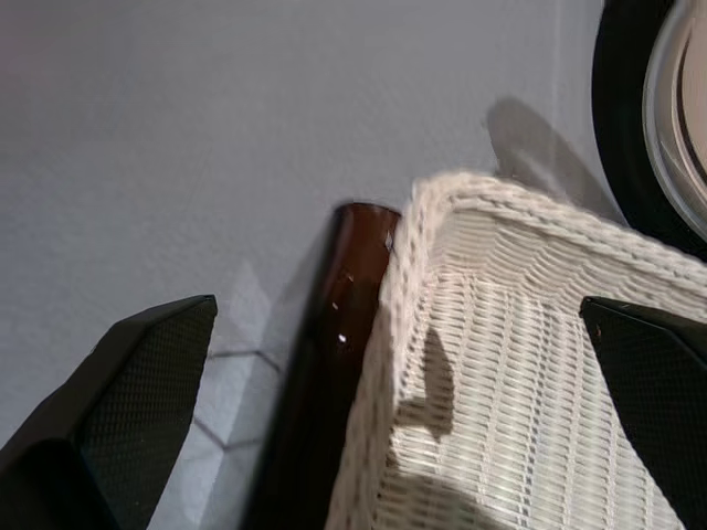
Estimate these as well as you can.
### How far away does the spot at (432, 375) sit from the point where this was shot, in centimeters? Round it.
23 centimeters

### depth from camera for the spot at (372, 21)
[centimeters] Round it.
76 centimeters

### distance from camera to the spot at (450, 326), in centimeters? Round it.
24 centimeters

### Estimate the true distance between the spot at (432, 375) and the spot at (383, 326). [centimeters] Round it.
7 centimeters

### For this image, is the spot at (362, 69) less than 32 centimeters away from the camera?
no

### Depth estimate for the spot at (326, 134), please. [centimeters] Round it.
68 centimeters

